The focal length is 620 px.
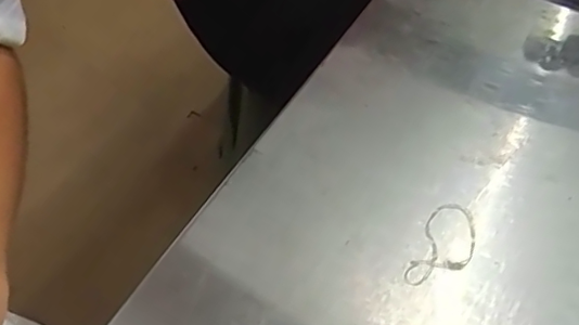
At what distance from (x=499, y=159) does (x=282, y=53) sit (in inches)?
12.25

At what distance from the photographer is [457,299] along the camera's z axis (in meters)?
0.331

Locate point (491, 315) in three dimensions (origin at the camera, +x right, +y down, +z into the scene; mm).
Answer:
(107, 81, 324)

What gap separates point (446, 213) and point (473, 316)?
0.222ft

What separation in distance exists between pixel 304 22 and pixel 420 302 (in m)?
0.318

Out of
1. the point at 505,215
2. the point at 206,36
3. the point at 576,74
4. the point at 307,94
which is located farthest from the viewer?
the point at 206,36

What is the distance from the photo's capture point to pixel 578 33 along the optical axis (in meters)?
0.565

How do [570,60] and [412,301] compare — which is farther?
[570,60]

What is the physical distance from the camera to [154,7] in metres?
1.471

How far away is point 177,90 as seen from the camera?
1465 millimetres

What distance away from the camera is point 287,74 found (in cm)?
67.2

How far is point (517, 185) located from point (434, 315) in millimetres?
110

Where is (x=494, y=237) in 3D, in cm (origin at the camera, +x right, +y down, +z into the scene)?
(11.9, 4.4, 35.7)

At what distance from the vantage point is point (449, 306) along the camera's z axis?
12.94 inches

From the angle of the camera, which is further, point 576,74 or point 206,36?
point 206,36

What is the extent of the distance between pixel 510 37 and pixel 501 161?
0.691 feet

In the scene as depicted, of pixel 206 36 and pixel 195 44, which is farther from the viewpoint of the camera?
pixel 195 44

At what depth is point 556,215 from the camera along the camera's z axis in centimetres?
37.0

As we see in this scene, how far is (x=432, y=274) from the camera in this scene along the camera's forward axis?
1.121 ft

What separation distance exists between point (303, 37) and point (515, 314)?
0.347 meters

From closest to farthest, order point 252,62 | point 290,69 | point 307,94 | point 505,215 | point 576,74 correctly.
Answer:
point 505,215 < point 307,94 < point 576,74 < point 290,69 < point 252,62

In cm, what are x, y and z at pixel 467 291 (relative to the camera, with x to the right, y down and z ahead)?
(9.7, 7.0, 33.4)

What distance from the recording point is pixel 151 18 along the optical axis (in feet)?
4.862
